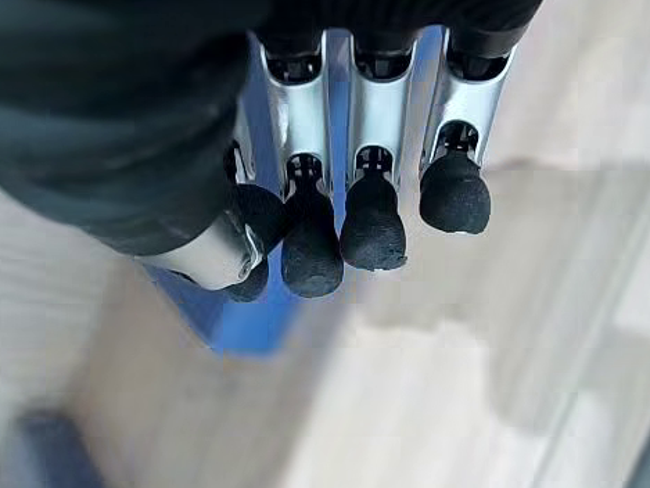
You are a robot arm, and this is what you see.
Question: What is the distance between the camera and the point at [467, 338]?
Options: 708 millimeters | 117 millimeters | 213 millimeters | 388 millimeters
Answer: 213 millimeters

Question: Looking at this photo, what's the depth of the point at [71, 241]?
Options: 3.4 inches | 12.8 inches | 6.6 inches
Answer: 12.8 inches

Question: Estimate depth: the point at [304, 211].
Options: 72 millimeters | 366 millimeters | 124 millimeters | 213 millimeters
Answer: 124 millimeters

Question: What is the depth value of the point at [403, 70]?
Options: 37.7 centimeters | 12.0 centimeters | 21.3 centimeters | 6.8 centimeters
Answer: 12.0 centimeters

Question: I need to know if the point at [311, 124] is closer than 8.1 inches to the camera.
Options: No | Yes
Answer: Yes

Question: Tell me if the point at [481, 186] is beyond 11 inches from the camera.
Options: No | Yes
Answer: No

